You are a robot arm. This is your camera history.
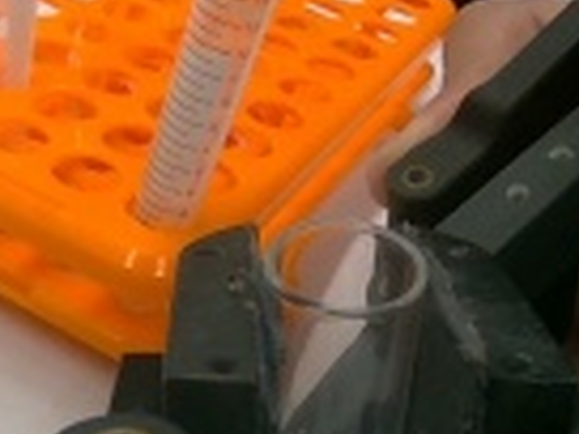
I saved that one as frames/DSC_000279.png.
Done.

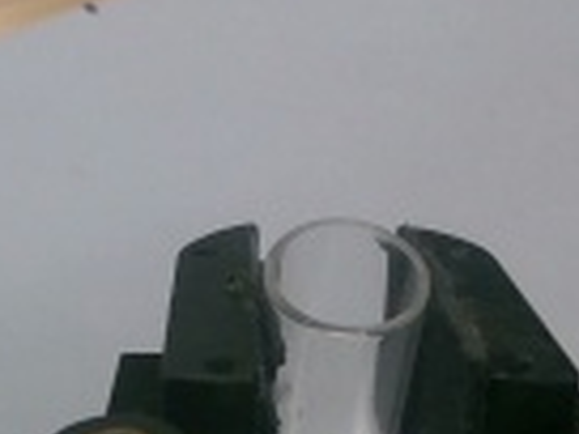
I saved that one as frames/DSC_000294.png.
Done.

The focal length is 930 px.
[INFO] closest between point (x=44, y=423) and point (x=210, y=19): point (x=44, y=423)
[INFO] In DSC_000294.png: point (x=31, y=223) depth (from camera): 256 millimeters
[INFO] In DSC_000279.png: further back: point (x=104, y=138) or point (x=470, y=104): point (x=104, y=138)
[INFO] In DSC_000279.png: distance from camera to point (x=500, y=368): 80 millimeters
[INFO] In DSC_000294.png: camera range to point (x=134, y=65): 311 millimeters
